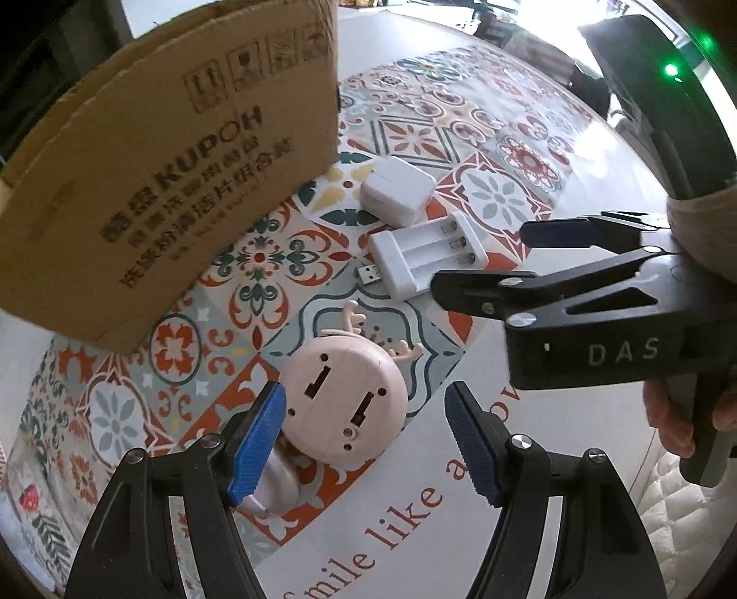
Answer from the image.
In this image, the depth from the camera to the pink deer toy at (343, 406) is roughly 5.3 in.
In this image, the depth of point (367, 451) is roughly 5.2 in.
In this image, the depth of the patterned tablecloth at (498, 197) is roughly 8.7 in.
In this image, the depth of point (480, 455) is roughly 2.9 in.
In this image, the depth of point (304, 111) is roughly 5.4 in.
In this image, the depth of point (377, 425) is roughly 5.2 in.
